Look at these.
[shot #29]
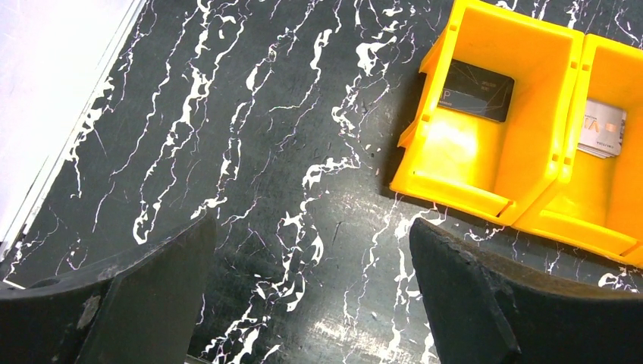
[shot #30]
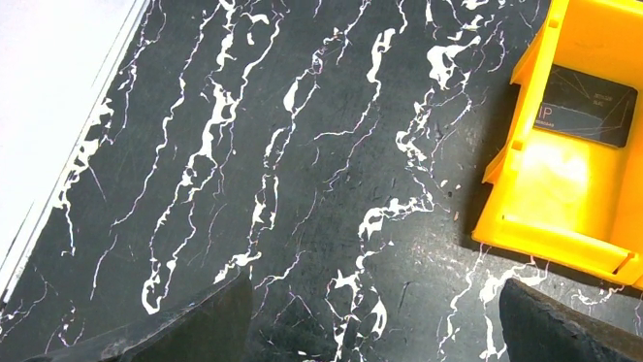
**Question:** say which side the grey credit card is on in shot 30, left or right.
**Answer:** right

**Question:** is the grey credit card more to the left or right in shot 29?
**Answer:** right

